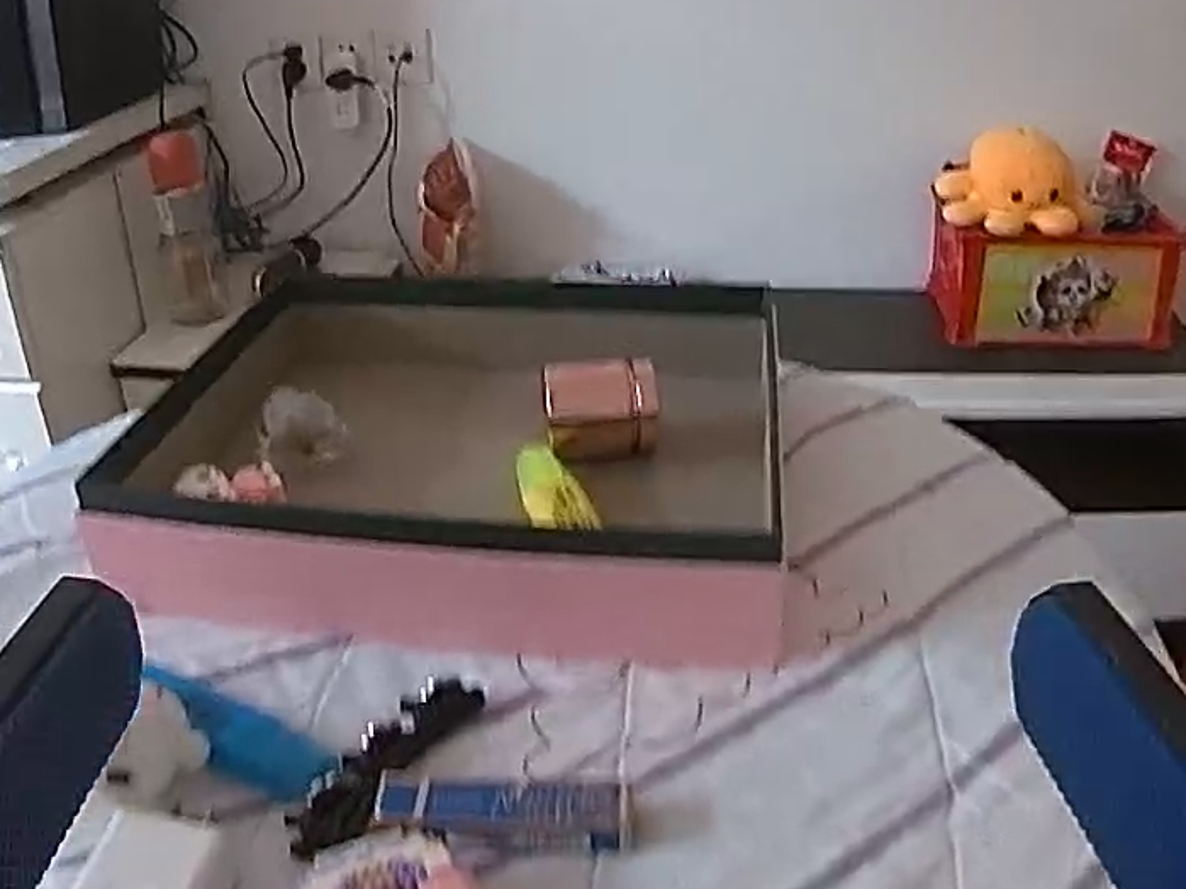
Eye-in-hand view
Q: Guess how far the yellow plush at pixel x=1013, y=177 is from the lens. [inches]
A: 48.6
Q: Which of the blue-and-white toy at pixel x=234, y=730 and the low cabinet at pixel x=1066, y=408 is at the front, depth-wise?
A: blue-and-white toy
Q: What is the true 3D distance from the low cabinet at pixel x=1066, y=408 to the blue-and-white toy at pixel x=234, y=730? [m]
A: 1.083
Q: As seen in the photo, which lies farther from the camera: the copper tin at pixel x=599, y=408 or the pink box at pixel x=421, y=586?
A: copper tin
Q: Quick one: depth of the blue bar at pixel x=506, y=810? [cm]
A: 29.0
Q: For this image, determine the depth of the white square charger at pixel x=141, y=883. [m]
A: 0.248
